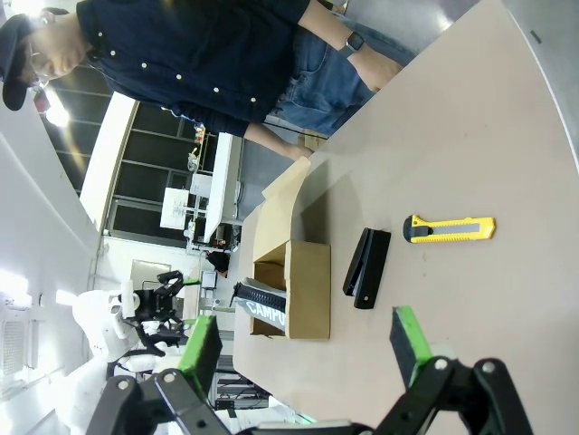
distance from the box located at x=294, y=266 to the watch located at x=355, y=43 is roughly 49.5 centimetres
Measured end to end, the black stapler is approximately 11.8 centimetres.
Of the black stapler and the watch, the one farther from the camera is the watch.
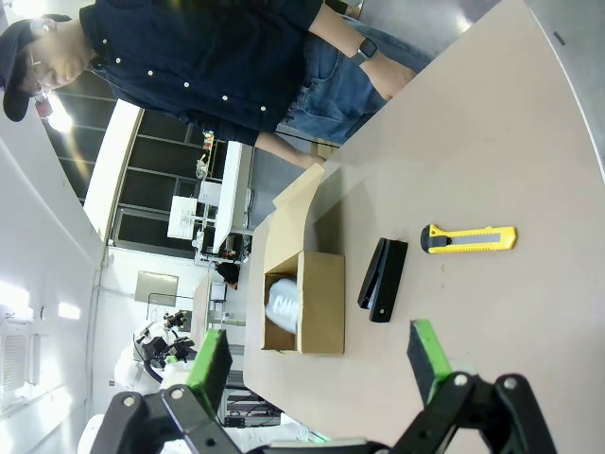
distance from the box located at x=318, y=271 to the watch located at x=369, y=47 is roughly 47.3 centimetres
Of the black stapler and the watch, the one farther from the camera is the watch.
